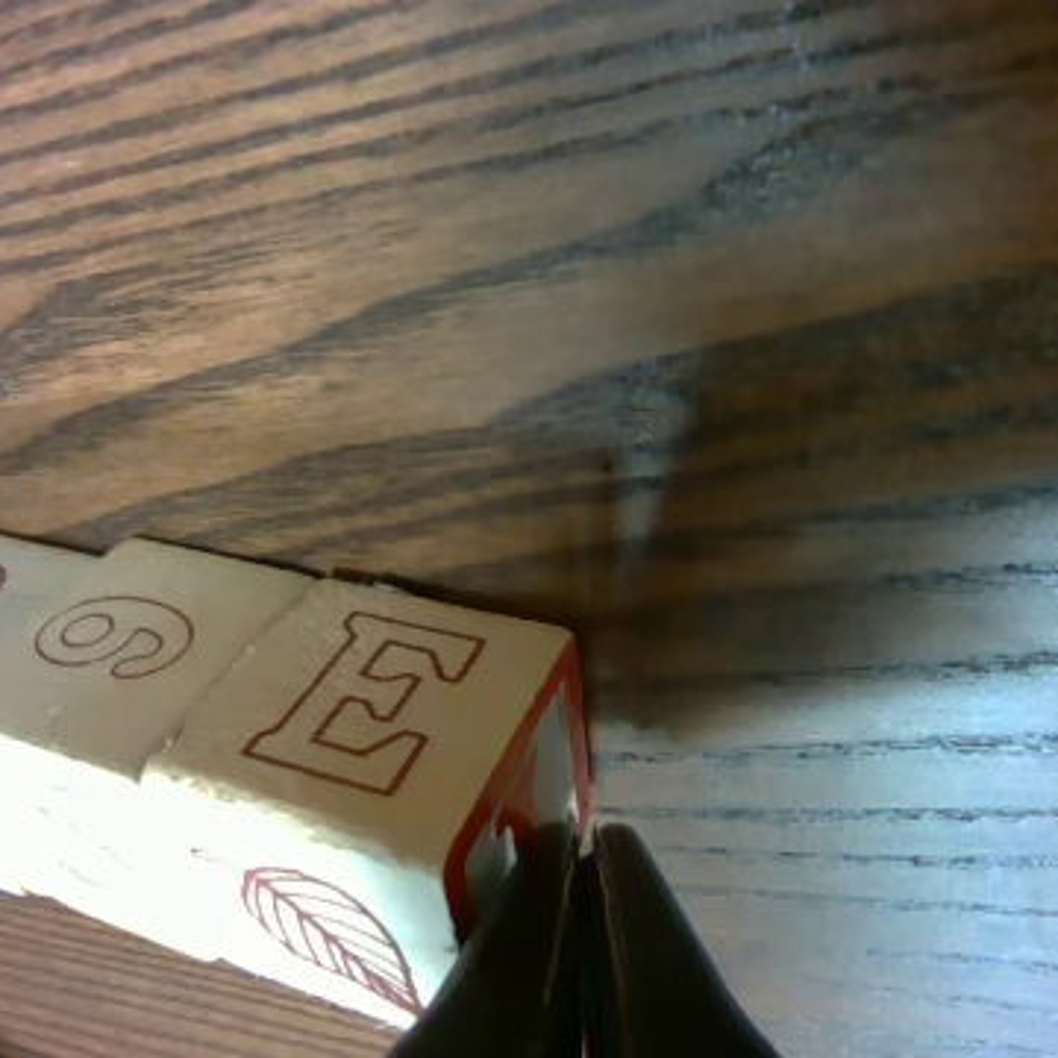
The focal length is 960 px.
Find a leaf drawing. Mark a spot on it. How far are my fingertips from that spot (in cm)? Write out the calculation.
Where the fingertips would meet: pixel (574, 874), depth ≈ 9.5 cm
Leaf drawing: pixel (307, 912), depth ≈ 8.5 cm
Forward = object depth - fingertip depth = 8.5 - 9.5 = -1.0 cm
Right of the fingertips ≈ -2.4 cm
Down from the fingertips ≈ 0.0 cm
Straight-line distance = √(forward² + right² + down²) = √((-1.0)² + (-2.4)² + 0.0²) = 2.6 cm
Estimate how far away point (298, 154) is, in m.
0.080
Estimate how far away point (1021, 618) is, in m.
0.082
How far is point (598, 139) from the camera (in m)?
0.072
